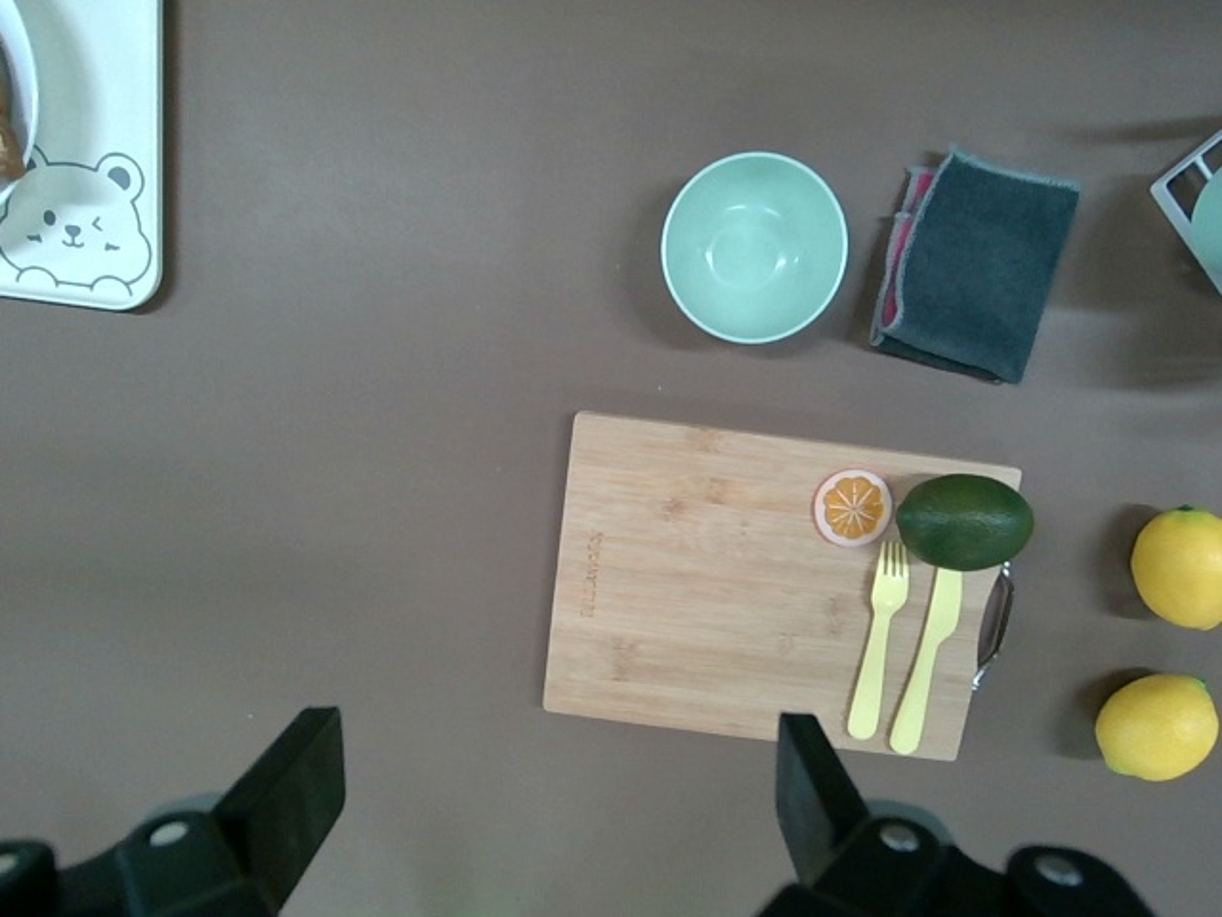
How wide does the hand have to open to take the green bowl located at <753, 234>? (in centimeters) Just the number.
12.0
